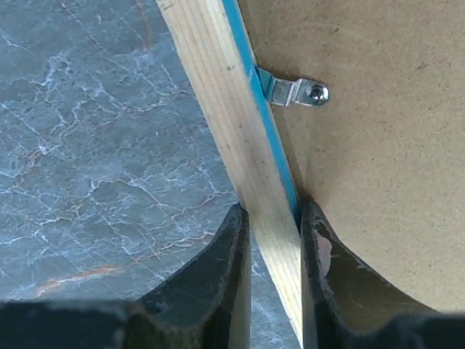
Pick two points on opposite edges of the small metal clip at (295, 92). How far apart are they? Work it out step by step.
Actual span ≈ 1.9 cm
Edge pixels: (261, 84), (328, 100)
Apparent span = sqrt((328 - 261)^2 + (100 - 84)^2) = 69 px
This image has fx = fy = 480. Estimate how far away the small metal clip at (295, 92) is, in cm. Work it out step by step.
Depth = focal length * actual span / apparent span = 480 * 1.9 / 69 = 13.2 cm
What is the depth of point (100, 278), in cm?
20.6
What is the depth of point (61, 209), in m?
0.179
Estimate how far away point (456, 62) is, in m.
0.120
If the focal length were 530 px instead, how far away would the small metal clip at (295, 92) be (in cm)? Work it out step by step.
Depth = focal length * actual span / apparent span = 530 * 1.9 / 69 = 14.6 cm
